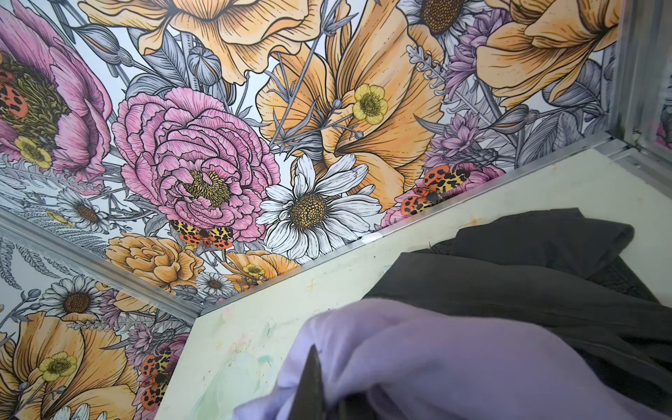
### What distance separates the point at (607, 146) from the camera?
391 mm

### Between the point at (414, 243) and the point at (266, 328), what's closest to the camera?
the point at (414, 243)

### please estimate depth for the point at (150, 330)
754 mm

